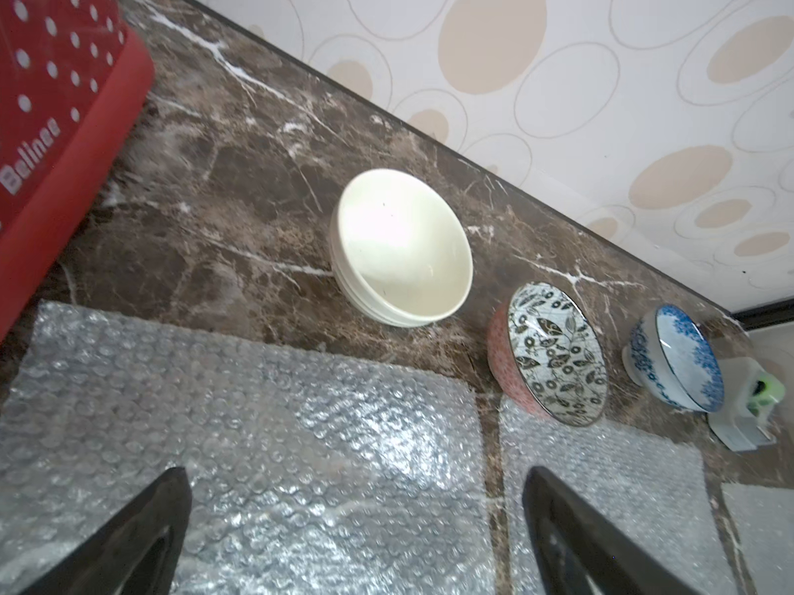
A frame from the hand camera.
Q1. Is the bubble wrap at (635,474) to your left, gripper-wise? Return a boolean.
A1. false

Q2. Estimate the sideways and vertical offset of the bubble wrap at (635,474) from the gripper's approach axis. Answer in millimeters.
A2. 296 mm right; 225 mm down

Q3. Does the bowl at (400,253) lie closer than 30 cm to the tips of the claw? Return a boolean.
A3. true

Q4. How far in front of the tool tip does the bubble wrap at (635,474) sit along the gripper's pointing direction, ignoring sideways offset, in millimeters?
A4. 170 mm

